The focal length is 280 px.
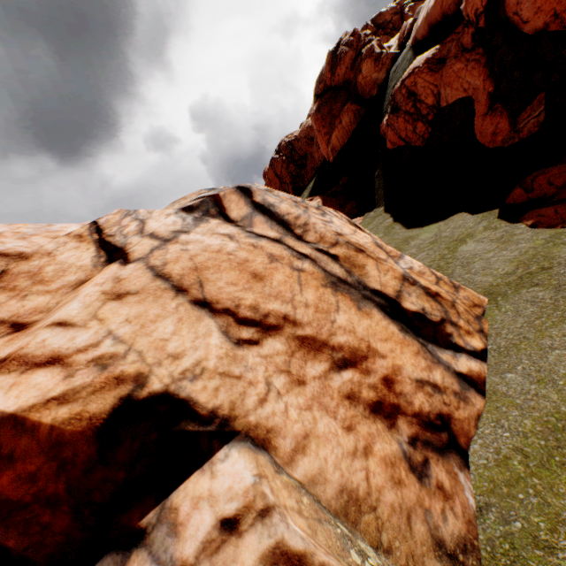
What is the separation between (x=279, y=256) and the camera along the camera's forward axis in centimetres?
619

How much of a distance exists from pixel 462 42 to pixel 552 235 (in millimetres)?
12964

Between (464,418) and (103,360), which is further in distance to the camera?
(464,418)

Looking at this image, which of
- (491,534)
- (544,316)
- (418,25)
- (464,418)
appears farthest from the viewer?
(418,25)

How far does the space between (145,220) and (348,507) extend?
6.37 meters

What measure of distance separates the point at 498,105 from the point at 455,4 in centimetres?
800

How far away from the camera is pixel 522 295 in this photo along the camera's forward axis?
7504 mm

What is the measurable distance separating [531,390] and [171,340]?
669 centimetres

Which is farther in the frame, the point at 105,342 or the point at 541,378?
the point at 541,378

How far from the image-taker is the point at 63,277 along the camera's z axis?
5145 mm

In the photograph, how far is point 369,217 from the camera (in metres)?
21.5

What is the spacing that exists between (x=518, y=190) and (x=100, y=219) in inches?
573

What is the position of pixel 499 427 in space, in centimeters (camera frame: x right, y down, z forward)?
(399, 267, 522)

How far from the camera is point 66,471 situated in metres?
2.86

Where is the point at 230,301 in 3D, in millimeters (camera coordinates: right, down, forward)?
(-928, 320, 4988)

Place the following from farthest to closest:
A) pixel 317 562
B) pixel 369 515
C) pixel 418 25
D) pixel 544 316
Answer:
1. pixel 418 25
2. pixel 544 316
3. pixel 369 515
4. pixel 317 562

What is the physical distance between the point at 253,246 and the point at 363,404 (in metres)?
3.78

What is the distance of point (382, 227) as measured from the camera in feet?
59.5

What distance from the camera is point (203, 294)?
4836 millimetres

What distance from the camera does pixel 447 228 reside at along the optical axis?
13.0 m

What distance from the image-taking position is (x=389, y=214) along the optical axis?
63.6ft

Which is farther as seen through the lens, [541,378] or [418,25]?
[418,25]

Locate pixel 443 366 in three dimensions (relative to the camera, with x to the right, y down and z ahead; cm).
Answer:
(337, 176, 595)
